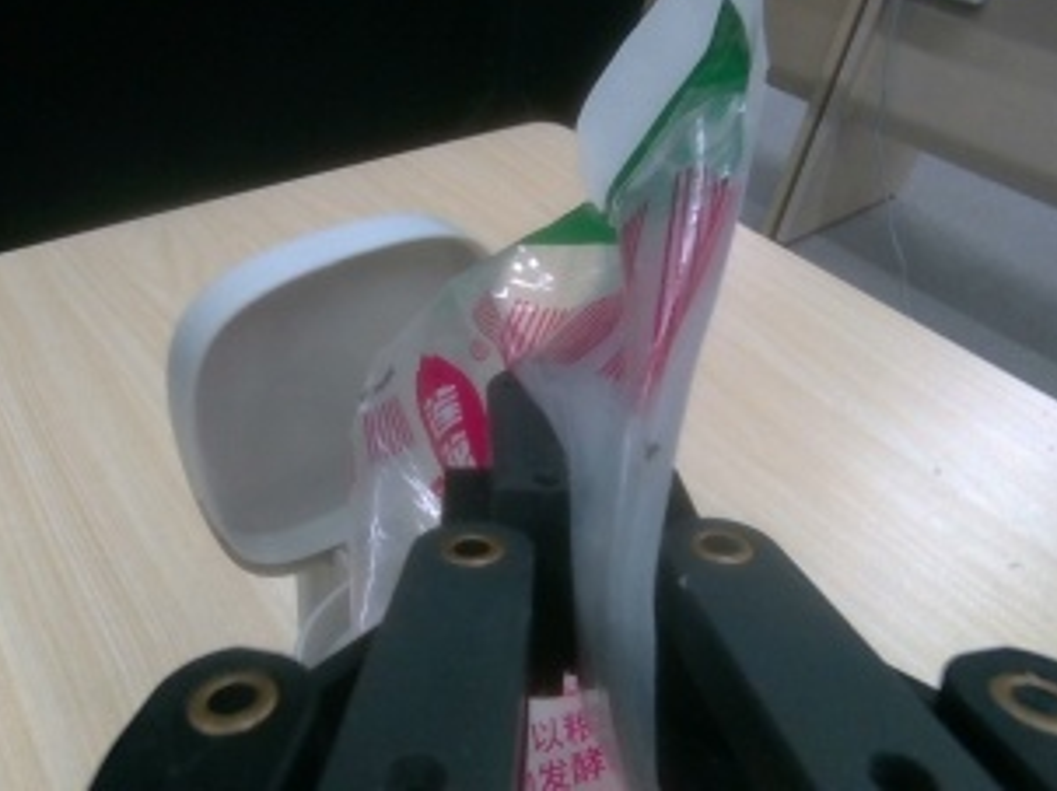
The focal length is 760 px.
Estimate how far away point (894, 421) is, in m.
0.394
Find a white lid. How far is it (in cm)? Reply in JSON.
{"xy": [285, 327], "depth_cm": 14.0}
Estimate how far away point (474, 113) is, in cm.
65.1
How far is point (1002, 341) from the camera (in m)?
1.667
